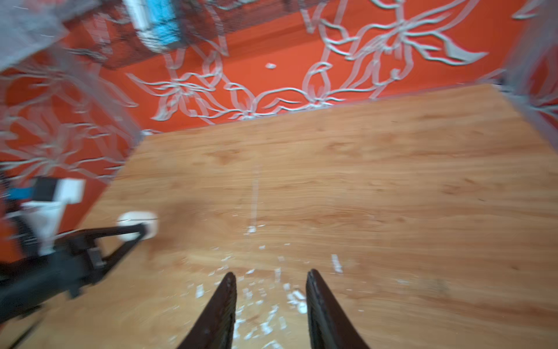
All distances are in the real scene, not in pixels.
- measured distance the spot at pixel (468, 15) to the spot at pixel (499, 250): 45 centimetres
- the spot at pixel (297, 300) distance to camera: 31 centimetres
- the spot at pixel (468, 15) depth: 42 centimetres
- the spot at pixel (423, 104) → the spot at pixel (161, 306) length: 72 centimetres
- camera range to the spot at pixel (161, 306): 37 centimetres
